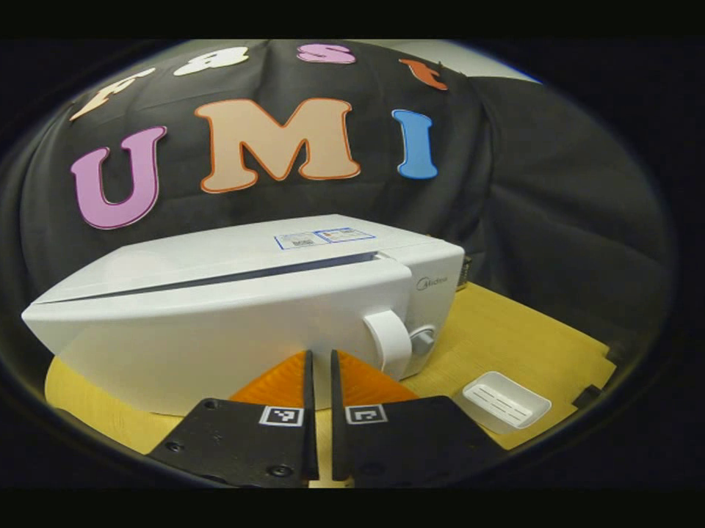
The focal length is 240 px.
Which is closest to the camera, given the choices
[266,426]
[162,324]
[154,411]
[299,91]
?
[266,426]

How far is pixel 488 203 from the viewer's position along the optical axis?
67.7 centimetres

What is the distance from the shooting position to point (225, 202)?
1.352 ft

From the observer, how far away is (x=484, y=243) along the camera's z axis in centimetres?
72.4

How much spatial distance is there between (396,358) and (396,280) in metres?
0.057

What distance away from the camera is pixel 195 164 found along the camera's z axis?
0.353 m

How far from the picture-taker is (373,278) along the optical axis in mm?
137

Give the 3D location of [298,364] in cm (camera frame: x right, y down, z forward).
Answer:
(-2.9, 6.4, 11.8)

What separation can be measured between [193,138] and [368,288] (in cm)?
48.3

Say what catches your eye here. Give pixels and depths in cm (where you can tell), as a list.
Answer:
- round white handle [385,340]: 13.3 cm
- white microwave oven [217,322]: 10.8 cm
- white slotted tray [505,400]
- wooden table [510,345]: 32.1 cm

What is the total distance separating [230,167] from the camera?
0.387m

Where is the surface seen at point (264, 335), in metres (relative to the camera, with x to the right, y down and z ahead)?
(-0.050, 0.047, 0.122)

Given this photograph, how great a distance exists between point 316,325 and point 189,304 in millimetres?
75

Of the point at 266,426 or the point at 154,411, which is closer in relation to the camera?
the point at 266,426

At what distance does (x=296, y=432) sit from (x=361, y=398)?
0.040 metres

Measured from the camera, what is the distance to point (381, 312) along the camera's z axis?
5.68 inches

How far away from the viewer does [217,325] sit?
10.9cm

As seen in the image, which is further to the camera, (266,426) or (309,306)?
(309,306)
